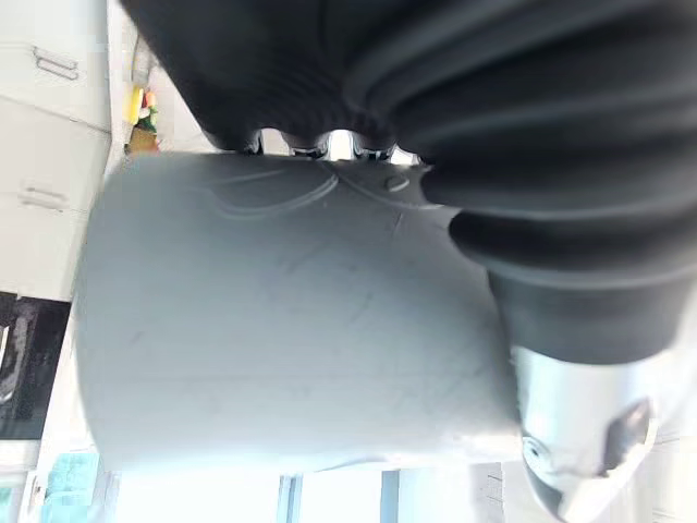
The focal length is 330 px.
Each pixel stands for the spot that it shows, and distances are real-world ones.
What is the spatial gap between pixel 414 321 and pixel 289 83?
2.23 inches

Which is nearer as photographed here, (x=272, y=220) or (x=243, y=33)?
(x=243, y=33)

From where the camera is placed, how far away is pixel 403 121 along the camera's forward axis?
64 mm

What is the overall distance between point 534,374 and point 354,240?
0.158ft

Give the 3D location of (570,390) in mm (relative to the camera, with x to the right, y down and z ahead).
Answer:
(41, 23, 63)

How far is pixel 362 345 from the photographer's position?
0.237 feet

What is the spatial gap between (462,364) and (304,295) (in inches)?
1.54

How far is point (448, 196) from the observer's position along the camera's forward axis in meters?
0.065

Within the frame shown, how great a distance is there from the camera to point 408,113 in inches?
2.43

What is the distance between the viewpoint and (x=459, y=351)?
0.074m

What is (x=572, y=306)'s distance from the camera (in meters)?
0.057

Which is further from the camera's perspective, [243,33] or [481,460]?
[481,460]

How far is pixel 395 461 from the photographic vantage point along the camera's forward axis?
0.267ft

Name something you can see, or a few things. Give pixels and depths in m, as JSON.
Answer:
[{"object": "cup", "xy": [282, 328], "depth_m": 0.072}]

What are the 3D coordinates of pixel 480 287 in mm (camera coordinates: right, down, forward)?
(29, 4, 76)

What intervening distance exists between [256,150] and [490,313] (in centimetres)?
8.0

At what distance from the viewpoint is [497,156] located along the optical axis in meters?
0.055

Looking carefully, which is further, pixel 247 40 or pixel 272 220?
pixel 272 220
